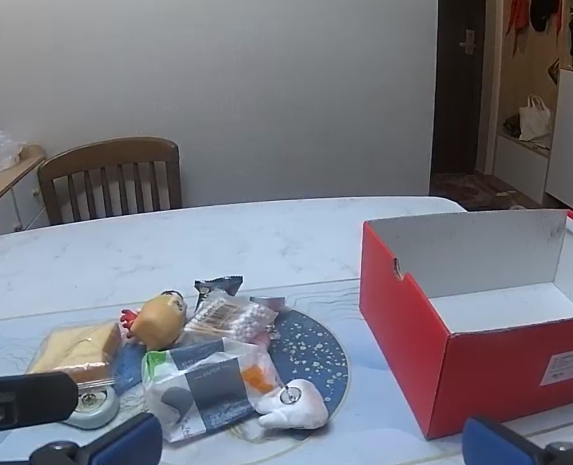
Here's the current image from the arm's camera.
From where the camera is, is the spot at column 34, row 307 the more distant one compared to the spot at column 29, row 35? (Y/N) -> N
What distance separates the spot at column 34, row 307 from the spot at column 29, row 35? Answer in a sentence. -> The spot at column 34, row 307 and the spot at column 29, row 35 are 43.1 inches apart.
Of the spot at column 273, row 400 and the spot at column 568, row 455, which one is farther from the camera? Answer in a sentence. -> Given the spot at column 568, row 455 and the spot at column 273, row 400, the farther one from the lens is the spot at column 273, row 400.
